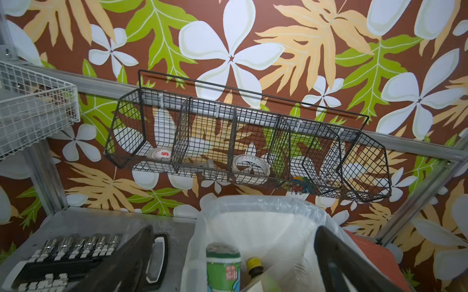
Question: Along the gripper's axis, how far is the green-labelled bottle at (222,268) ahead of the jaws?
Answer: Only counting the approach direction, the green-labelled bottle at (222,268) is forward of the fingertip plane by 3.3 in.

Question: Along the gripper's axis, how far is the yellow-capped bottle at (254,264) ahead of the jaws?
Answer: Only counting the approach direction, the yellow-capped bottle at (254,264) is forward of the fingertip plane by 5.0 in.

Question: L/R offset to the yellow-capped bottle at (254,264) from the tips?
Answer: To line the gripper up with the yellow-capped bottle at (254,264), it needs to move 1.7 in to the right.

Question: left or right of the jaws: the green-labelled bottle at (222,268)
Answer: Horizontally, the green-labelled bottle at (222,268) is offset from the gripper to the left.

